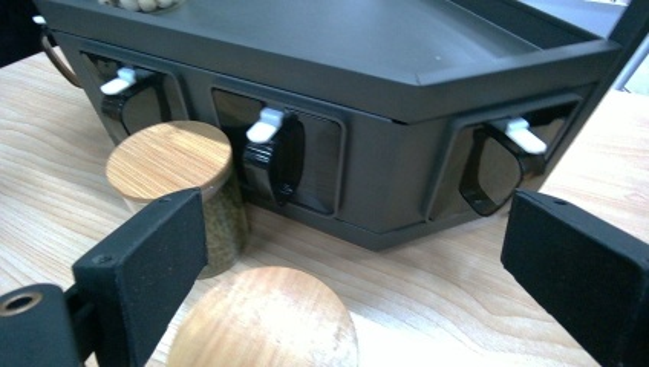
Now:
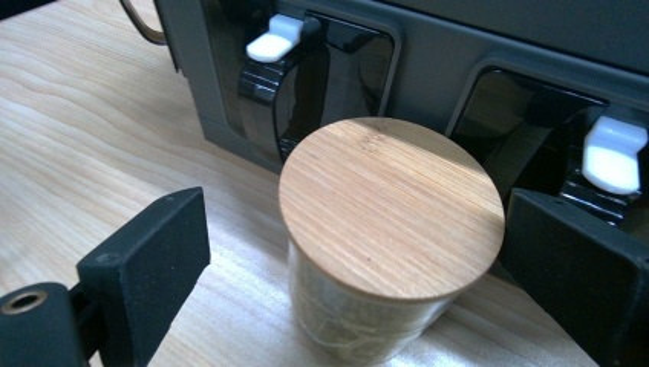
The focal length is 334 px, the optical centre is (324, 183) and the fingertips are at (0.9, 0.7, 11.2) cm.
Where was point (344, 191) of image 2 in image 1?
[144, 157]
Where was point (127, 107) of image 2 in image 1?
[66, 135]
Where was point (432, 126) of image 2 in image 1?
[213, 123]
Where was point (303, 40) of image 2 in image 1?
[139, 81]
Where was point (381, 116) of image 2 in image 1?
[187, 120]
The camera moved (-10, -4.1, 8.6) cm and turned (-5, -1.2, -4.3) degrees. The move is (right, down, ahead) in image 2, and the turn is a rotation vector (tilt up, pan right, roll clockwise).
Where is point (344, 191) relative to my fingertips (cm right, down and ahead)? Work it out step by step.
Match in image 1: (144, 157)
Lens distortion: small
Corrected for the turn = (144, 157) rotated by (5, 1.2, 4.3) degrees = (154, 115)
Parallax in x = 154 - 344 = -190 px
Pixels from centre = 154 - 324 = -170 px
Depth = (focal length × move right - pixels from centre × move ahead) / parallax = (334 × (-10) - (-170) × 8.6) / (-190) = (-3340 - (-1462)) / (-190) = -1878 / (-190) = 9.9 cm
Right of the camera = (x - centre x) × depth / focal length = (344 - 324) × 9.9 / 334 = 0.6 cm
Down from the camera = (y - centre y) × depth / focal length = (191 - 183) × 9.9 / 334 = 0.2 cm
From the fingertips = (right, down, depth) - fingertips = (0.6, 0.2, 9.9) - (0.9, 0.7, 11.2) = (-0.3, -0.5, -1.3) cm
Between the fingers? yes
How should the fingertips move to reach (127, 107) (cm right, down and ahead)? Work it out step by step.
Match in image 1: (66, 135)
Lens distortion: small
Corrected for the turn = (66, 135) rotated by (5, 1.2, 4.3) degrees = (78, 87)
Parallax in x = 78 - 127 = -49 px
Pixels from centre = 78 - 324 = -246 px
Depth = (focal length × move right - pixels from centre × move ahead) / parallax = (334 × (-10) - (-246) × 8.6) / (-49) = (-3340 - (-2115.6)) / (-49) = -1224.4 / (-49) = 25.0 cm
Right of the camera = (x - centre x) × depth / focal length = (127 - 324) × 25.0 / 334 = -14.7 cm
Down from the camera = (y - centre y) × depth / focal length = (107 - 183) × 25.0 / 334 = -5.7 cm
From the fingertips = (right, down, depth) - fingertips = (-14.7, -5.7, 25.0) - (0.9, 0.7, 11.2) = (-15.6, -6.4, 13.8) cm
Between the fingers? no
